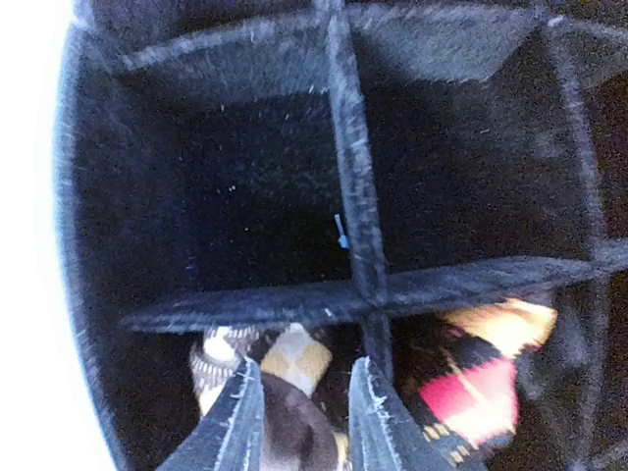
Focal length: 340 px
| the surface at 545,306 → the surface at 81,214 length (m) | 0.142 |
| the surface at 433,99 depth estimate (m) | 0.133 |
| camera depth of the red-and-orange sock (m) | 0.093 |
